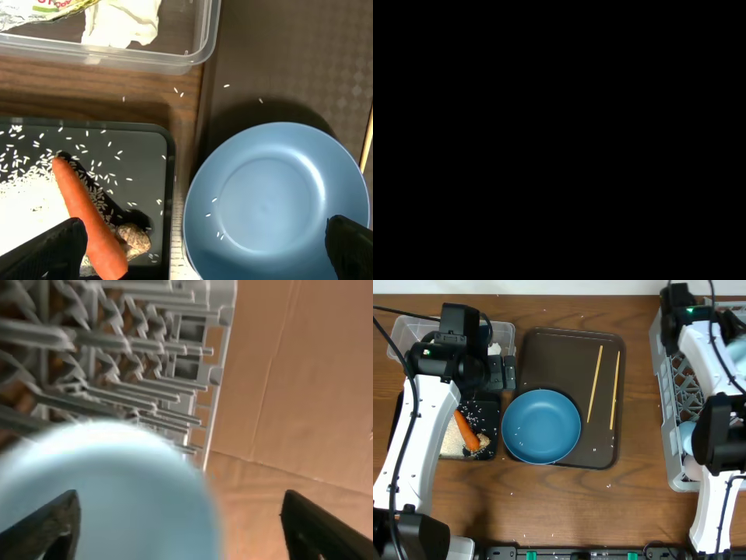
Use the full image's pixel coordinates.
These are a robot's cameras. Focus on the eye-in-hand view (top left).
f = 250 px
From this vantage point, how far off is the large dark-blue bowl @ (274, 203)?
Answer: 11.8 inches
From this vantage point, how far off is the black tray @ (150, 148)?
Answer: 11.5 inches
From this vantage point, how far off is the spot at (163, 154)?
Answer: 11.5 inches
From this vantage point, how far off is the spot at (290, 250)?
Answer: 11.9 inches
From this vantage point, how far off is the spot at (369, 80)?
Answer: 11.8 inches
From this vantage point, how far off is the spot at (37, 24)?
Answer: 11.0 inches
